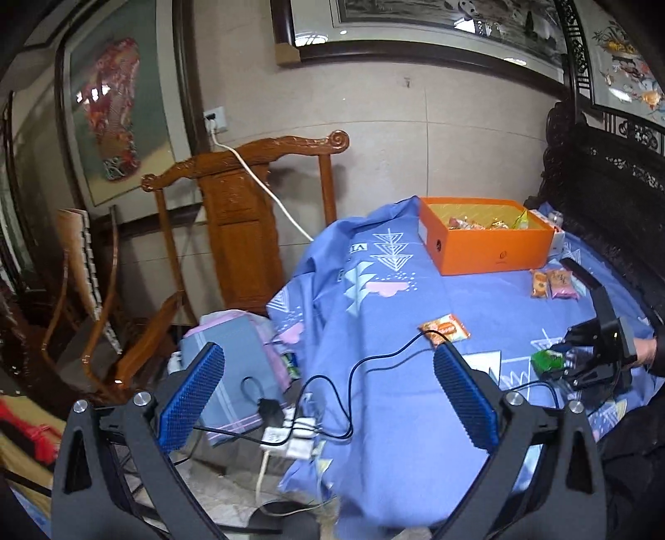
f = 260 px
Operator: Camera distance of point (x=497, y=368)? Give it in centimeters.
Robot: The camera is 32.6 centimeters from point (x=497, y=368).
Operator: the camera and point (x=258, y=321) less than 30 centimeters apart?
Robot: No.
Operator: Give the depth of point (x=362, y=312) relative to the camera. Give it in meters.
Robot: Around 0.480 meters.
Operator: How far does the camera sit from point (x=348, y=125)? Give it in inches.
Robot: It's about 26.4 inches away.
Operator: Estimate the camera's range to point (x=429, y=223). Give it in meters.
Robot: It's about 0.594 meters away.
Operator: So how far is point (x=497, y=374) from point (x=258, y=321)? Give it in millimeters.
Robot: 629 millimeters
